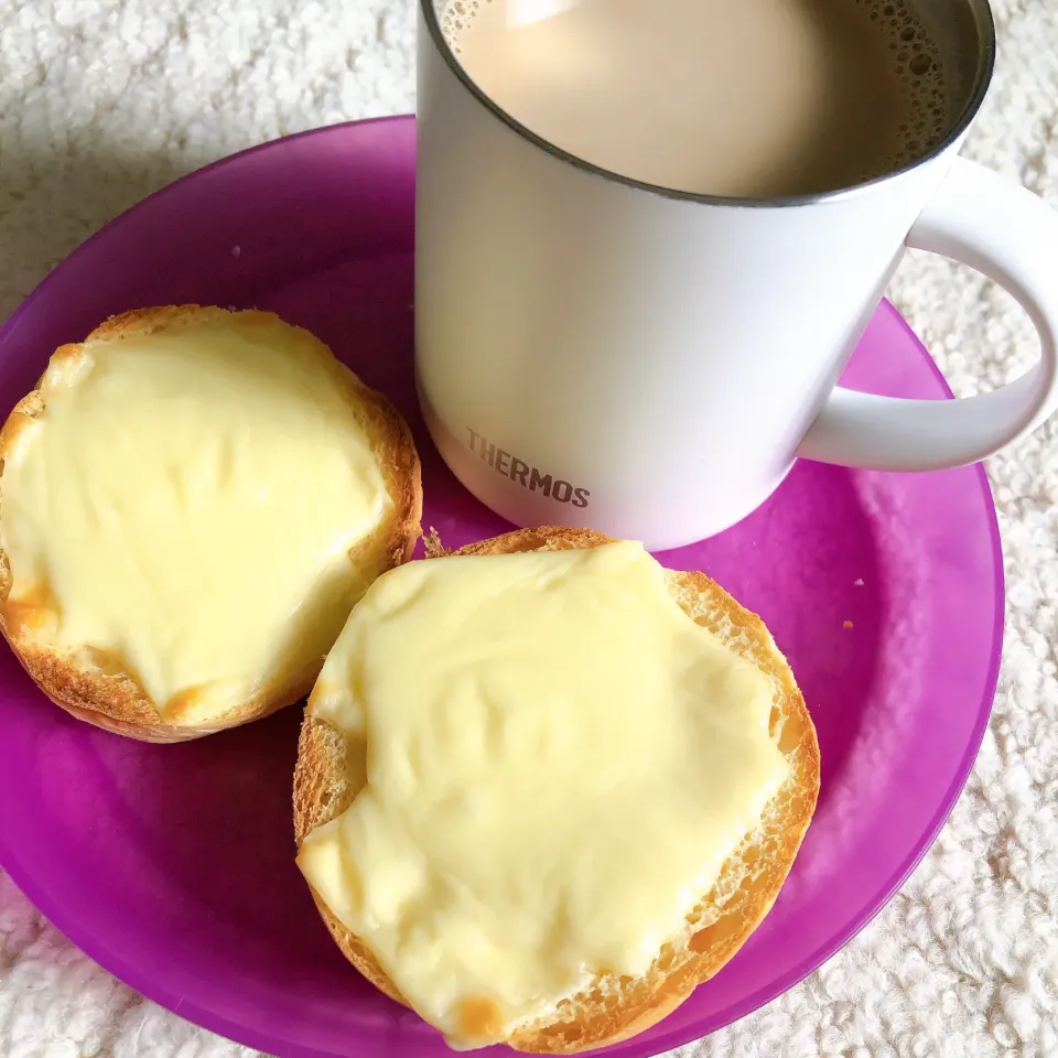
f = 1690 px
How far would I have to move to get from pixel (310,587) to the bread roll half located at (712,911) in a straight line (cm)? Just the number.
9.0
How far would I have to move to get from the melted cheese slice located at (531,776) to pixel (740,97) in a straight line (cm)? Just the number.
11.7
How far would I have to move to get from pixel (33,851) to pixel (278,258) in a straight line (cm)? Just the number.
13.6
Tell me whether pixel (278,258) is closer to the camera than the melted cheese slice located at (531,776). Reply YES or NO.
NO
What depth does the camera see the bread roll half located at (712,911) at (cm)? Just the number.
28.1
